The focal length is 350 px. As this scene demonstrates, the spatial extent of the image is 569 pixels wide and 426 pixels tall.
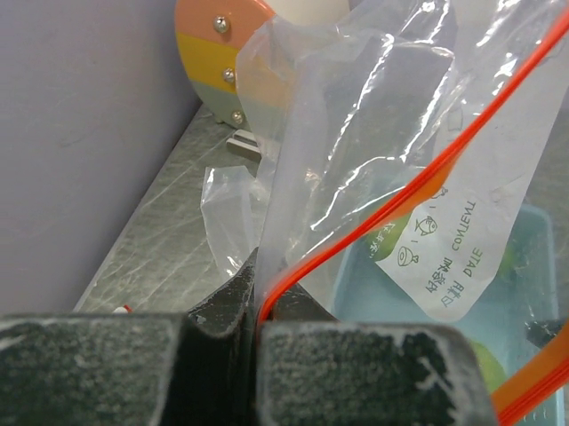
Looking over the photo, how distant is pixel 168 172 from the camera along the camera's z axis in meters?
0.595

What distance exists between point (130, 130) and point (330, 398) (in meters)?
0.595

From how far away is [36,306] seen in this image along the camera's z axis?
435mm

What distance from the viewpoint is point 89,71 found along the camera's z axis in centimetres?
45.1

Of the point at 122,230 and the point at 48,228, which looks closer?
the point at 48,228

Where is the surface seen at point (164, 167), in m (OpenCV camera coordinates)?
(-0.211, -0.086, 0.619)

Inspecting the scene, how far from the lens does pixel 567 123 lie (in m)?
0.596

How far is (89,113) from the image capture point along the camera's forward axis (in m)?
0.462

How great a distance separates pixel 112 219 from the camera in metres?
0.542

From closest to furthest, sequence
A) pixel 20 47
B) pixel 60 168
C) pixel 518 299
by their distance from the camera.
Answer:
pixel 20 47
pixel 518 299
pixel 60 168

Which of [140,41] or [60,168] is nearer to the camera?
[60,168]

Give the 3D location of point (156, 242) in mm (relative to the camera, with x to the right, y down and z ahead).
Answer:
(-188, 41, 512)

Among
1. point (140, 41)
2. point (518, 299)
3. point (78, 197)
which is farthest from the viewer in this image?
point (140, 41)

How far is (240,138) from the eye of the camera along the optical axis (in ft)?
1.955

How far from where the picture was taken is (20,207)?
0.392 meters

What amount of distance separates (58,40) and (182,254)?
301 mm

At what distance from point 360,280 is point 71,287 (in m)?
0.399

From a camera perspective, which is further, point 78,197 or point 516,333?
point 78,197

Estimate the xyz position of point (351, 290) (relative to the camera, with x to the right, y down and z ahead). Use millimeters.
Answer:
(86, 96, 440)

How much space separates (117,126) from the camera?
1.702 ft

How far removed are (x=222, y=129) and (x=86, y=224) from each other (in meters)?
0.291

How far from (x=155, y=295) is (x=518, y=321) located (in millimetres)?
441

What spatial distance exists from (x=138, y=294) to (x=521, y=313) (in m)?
0.468
